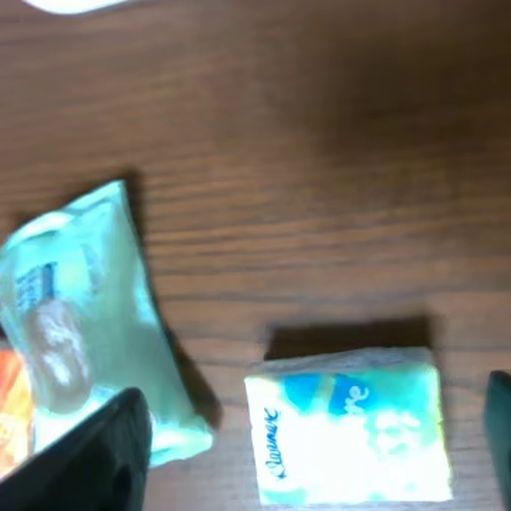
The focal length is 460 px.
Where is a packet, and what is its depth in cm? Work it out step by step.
Position in the image: (345, 409)
Edge pixels: (252, 442), (441, 420)
Size in the image = sqrt((441 - 252)**2 + (442 - 420)**2) = 190 px
Real size ~ 7.0 cm
Distance = focal length * real size / size in the image = 460 * 7.0 / 190 = 16.9 cm
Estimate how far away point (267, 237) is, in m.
0.203
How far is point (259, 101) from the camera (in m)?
0.203
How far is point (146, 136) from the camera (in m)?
0.211
